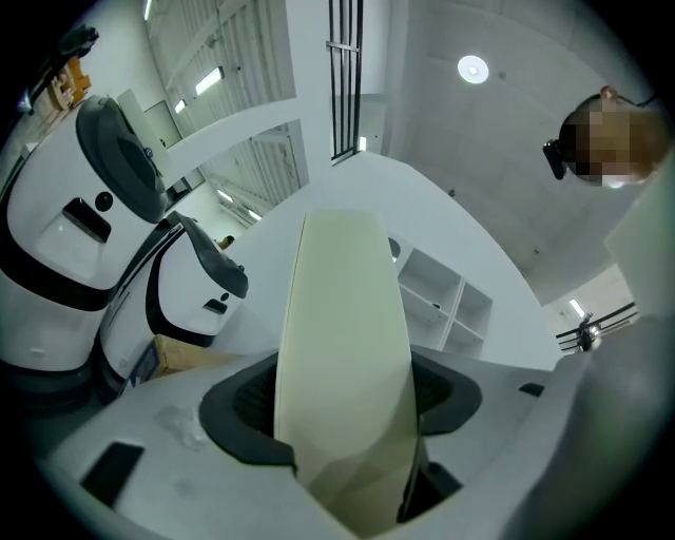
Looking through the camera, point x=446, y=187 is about 135in away.
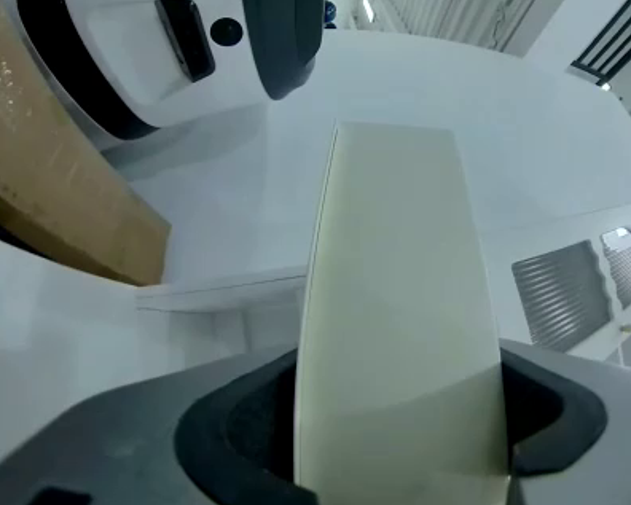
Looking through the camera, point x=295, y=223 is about 23in away.
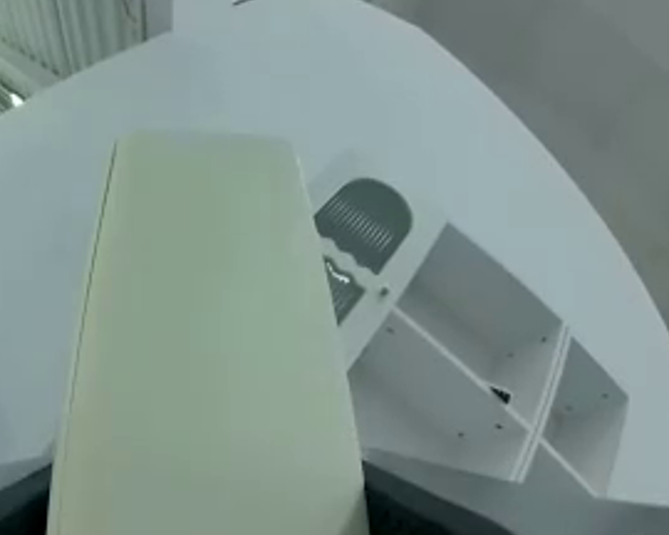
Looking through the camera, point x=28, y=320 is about 26in away.
